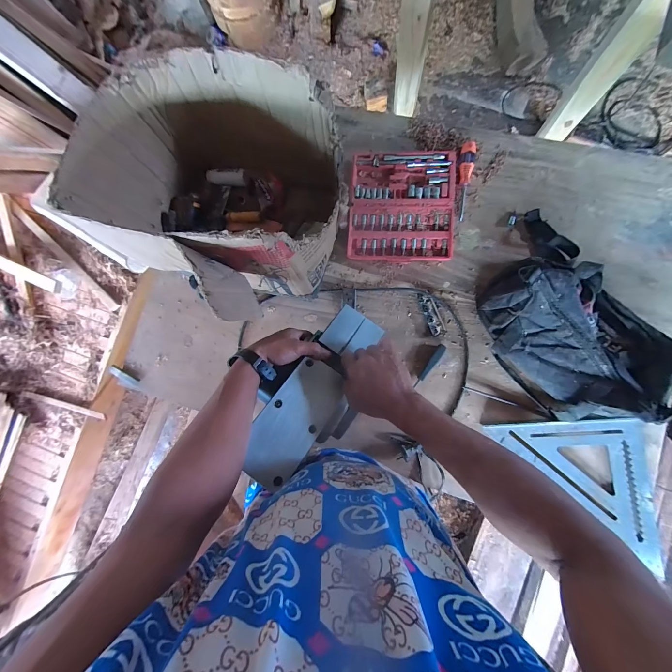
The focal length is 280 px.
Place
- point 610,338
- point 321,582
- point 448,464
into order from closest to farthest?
point 321,582 < point 448,464 < point 610,338

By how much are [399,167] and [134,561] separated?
799mm

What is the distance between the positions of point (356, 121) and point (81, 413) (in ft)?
4.46

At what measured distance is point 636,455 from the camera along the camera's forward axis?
1.840 ft

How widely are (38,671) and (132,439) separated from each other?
1.65m

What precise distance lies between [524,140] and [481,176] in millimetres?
125

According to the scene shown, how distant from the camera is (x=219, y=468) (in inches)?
14.04

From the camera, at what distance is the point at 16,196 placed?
1.12 m

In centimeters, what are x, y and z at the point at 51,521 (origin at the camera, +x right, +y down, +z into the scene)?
(-106.3, 69.2, 105.6)

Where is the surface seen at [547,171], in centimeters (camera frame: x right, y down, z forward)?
(48.4, -37.6, 64.7)

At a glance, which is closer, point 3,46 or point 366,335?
point 366,335

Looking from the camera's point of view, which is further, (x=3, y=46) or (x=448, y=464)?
(x=3, y=46)

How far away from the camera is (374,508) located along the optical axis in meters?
0.31

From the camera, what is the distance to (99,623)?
21.1 centimetres

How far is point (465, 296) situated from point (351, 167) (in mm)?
410

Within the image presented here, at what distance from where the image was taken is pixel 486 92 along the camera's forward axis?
57.68 inches

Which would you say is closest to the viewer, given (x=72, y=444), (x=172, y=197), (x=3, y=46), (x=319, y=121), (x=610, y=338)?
(x=319, y=121)

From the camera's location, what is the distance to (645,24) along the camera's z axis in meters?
0.86

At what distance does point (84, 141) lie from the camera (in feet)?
1.60

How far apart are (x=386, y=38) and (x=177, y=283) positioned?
176.9 cm

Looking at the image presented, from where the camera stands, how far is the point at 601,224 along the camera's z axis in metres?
0.63

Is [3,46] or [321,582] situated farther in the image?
[3,46]

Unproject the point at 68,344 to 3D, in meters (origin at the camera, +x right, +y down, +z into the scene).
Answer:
(-1.028, 0.034, 1.088)
